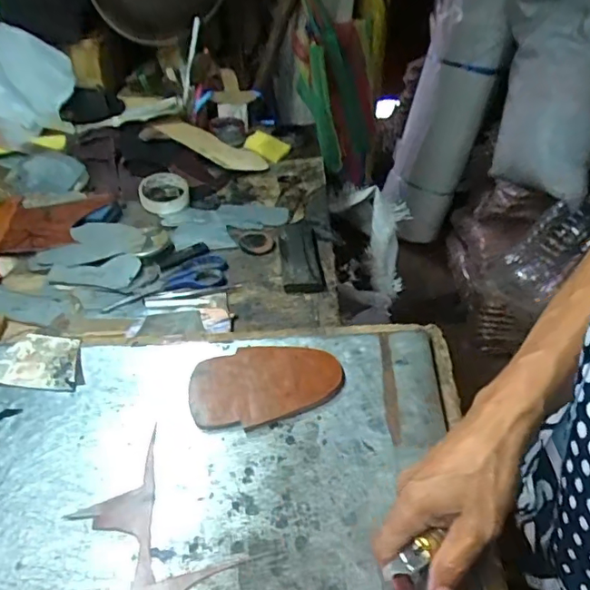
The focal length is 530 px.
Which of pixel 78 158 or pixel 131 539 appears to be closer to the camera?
pixel 131 539

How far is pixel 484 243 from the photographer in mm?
1925

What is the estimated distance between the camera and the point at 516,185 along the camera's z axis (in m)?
1.870

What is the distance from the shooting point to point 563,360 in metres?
0.367

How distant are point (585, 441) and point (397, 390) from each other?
0.235m

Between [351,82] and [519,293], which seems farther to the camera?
[519,293]

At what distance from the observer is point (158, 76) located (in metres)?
1.220

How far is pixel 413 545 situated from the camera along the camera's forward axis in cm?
37.0

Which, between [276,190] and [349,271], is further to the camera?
[349,271]

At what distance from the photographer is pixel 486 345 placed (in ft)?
5.690

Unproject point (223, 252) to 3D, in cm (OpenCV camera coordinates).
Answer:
(-10.7, -6.3, 79.1)

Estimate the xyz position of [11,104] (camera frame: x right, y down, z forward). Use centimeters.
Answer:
(-56.6, -37.9, 105.5)

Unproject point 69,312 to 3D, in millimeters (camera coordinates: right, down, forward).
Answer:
(-295, 23, 692)

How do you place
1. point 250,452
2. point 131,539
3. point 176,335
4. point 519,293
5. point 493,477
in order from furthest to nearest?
point 519,293 > point 176,335 > point 250,452 > point 131,539 > point 493,477

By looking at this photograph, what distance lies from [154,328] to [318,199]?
425 millimetres

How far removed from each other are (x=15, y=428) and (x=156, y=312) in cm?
21.5

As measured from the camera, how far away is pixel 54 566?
425 mm

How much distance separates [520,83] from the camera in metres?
1.785

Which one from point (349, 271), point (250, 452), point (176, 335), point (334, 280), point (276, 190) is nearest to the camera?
point (250, 452)

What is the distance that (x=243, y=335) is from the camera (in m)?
0.614

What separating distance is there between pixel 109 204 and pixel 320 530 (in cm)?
66.1

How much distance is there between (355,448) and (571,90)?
1.652m

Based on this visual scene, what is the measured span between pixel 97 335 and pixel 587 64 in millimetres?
1682
